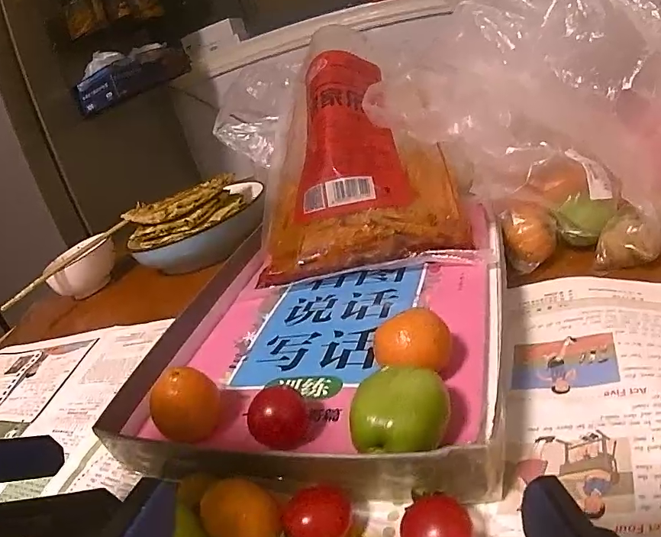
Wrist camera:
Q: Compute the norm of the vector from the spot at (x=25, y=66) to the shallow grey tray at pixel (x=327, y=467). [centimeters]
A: 111.3cm.
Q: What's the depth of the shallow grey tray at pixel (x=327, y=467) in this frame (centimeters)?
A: 18.1cm.
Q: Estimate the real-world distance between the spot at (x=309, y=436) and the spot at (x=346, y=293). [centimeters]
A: 14.5cm.
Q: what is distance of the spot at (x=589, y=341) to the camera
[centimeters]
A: 23.8cm.
